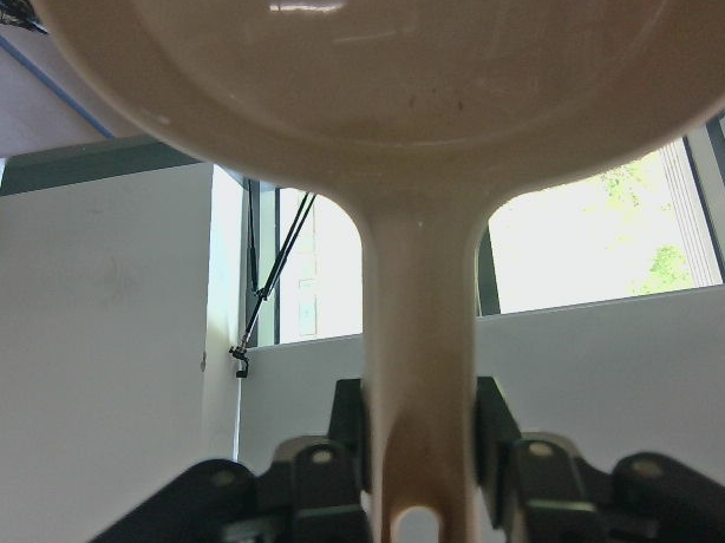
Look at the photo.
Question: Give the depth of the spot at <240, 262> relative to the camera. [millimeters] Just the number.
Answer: 1860

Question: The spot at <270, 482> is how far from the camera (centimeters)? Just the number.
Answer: 10.9

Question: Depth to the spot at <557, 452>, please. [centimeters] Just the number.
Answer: 10.7

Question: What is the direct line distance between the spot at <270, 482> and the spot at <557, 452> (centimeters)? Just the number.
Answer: 5.6

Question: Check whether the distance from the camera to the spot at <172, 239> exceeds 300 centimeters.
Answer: No

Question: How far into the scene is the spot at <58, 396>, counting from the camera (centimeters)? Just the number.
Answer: 167.5

